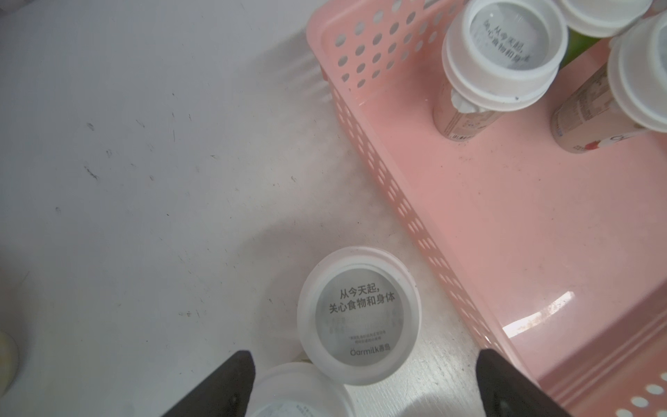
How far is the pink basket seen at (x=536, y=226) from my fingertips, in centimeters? 20.4 cm
